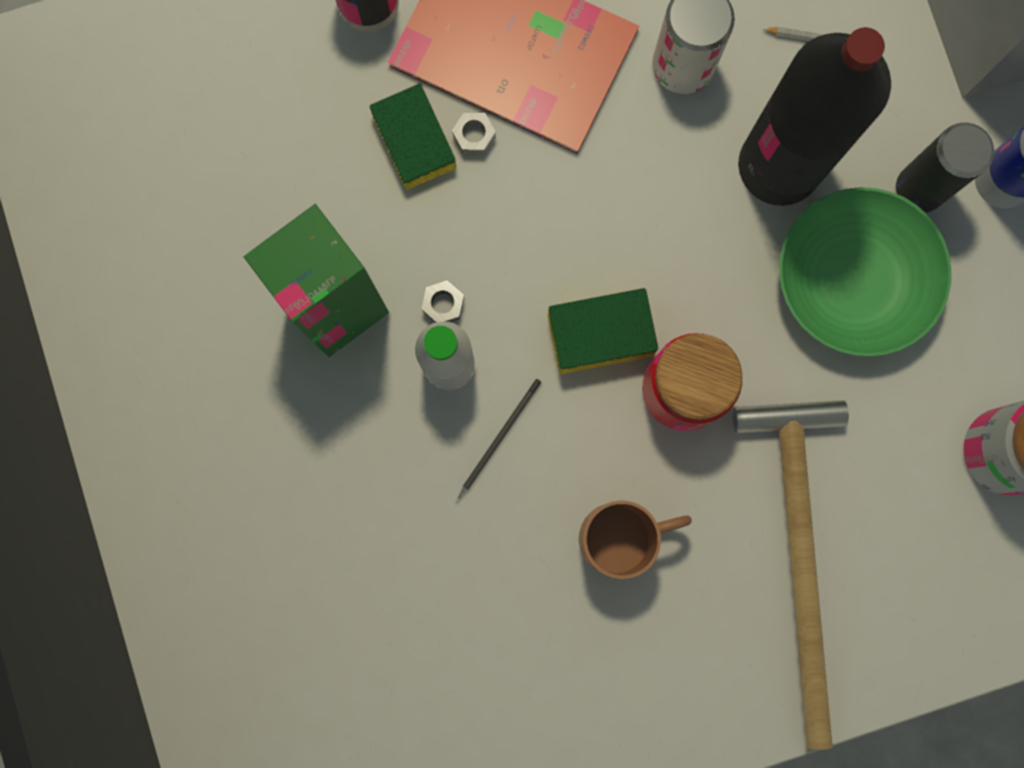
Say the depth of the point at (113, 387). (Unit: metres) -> 1.25
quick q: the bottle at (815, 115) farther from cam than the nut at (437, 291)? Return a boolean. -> False
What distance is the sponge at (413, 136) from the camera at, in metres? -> 1.25
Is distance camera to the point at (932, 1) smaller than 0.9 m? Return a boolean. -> False
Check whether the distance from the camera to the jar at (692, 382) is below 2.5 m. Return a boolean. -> True
